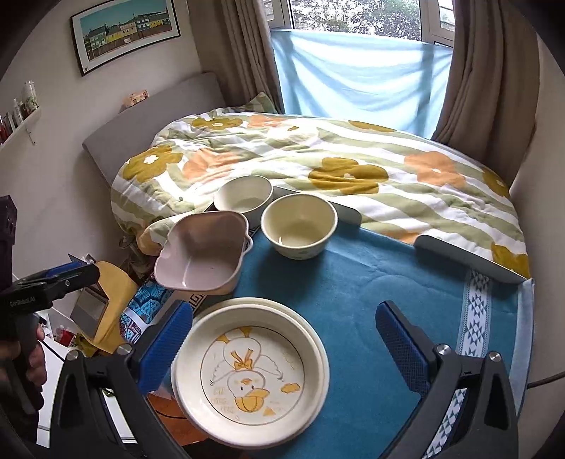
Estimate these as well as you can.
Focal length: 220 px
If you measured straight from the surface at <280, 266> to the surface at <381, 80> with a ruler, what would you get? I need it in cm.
128.1 centimeters
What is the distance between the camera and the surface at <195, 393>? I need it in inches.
7.6 inches
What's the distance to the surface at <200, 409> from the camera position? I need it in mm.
177 millimeters
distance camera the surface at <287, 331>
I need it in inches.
8.8 inches
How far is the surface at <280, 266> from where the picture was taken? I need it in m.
0.324 meters
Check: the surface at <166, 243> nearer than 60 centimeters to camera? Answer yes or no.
Yes
